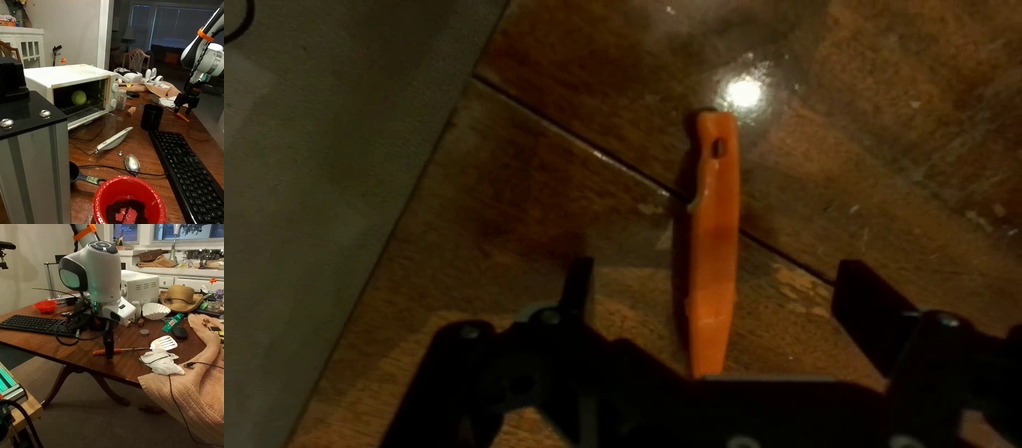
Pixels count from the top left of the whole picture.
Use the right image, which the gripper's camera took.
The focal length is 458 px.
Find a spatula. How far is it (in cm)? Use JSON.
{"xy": [715, 252], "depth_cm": 15.9}
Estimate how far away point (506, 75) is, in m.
0.14
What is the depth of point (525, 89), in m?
0.14
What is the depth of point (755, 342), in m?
0.20
